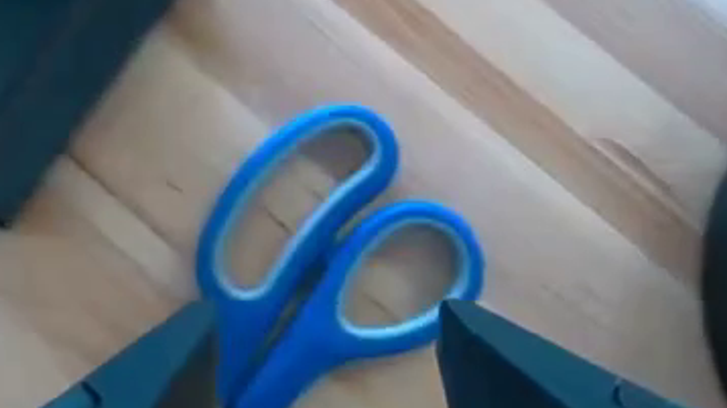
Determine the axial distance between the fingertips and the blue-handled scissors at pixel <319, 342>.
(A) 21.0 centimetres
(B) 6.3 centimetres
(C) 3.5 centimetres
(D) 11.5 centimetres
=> (B)
